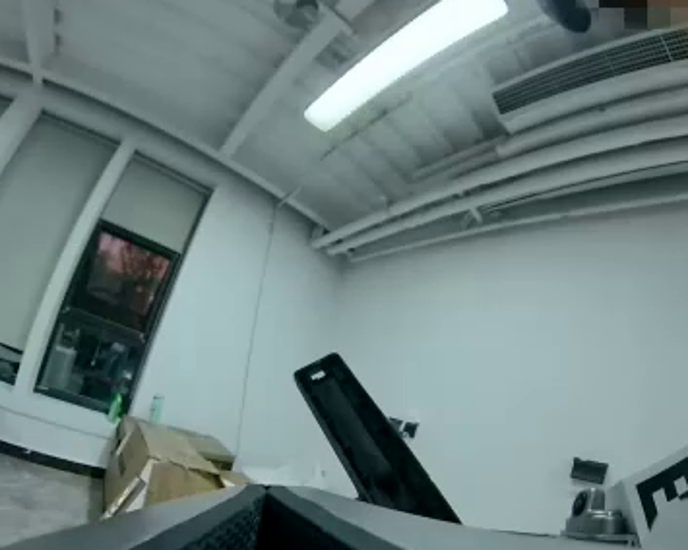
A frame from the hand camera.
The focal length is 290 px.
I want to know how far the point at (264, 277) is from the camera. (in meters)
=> The depth is 2.52 meters.
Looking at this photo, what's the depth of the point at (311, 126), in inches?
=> Close to 84 inches.
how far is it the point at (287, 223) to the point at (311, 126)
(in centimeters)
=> Estimated: 96 centimeters.
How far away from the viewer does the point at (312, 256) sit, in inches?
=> Somewhere near 116 inches.
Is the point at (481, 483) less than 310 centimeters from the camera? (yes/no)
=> yes
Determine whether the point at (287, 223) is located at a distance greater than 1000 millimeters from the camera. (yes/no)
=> yes
